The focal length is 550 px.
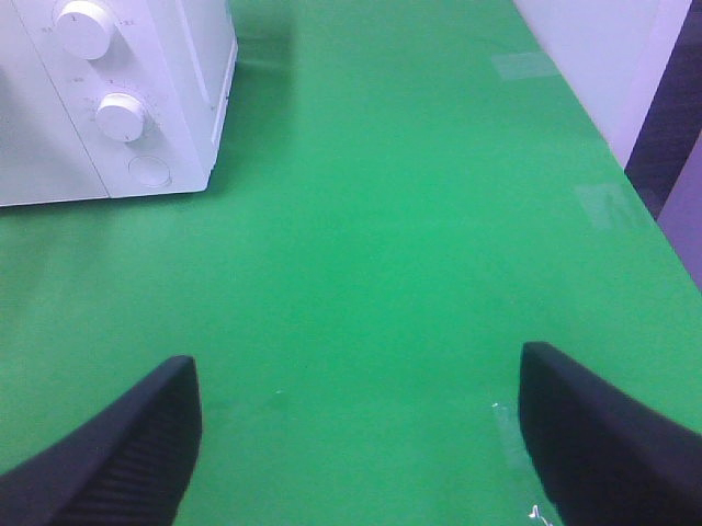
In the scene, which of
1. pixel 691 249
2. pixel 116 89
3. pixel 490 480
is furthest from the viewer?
pixel 691 249

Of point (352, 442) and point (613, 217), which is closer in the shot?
point (352, 442)

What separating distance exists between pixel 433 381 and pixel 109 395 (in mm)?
232

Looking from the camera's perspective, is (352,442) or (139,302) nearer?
(352,442)

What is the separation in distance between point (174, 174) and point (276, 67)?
9.73 inches

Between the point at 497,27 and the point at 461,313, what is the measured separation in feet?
1.519

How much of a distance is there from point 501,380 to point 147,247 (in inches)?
12.55

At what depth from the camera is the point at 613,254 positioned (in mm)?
459

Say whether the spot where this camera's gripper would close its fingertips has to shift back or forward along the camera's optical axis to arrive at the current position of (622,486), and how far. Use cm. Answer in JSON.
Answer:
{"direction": "back", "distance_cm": 3.4}

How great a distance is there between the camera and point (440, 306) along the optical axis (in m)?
0.432

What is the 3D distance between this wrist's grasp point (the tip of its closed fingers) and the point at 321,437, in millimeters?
267

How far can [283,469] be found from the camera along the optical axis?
13.90 inches

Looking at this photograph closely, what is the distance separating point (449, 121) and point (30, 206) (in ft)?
1.412

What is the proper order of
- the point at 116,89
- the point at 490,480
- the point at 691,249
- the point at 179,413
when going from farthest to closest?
the point at 691,249 → the point at 116,89 → the point at 490,480 → the point at 179,413

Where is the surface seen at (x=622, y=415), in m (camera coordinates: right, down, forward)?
(0.042, 0.027, 0.086)

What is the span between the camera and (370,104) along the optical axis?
2.037 ft

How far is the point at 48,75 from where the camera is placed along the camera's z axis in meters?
0.425

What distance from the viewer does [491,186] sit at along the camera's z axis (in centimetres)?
52.2

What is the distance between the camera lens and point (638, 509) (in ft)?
0.255

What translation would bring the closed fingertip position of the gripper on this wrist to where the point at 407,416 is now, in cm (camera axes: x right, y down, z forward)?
(3.3, 7.9, 25.7)

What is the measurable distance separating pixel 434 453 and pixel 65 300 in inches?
12.47

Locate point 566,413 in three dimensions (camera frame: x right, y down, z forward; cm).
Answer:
(3.9, 3.1, 9.9)

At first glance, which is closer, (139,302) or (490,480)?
(490,480)

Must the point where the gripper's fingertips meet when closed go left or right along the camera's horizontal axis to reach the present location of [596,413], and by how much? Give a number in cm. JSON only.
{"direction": "right", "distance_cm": 3.5}

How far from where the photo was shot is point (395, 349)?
409 mm

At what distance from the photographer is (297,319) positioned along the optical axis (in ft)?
1.412

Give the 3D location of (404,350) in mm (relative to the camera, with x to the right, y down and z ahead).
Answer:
(39, 80, 408)
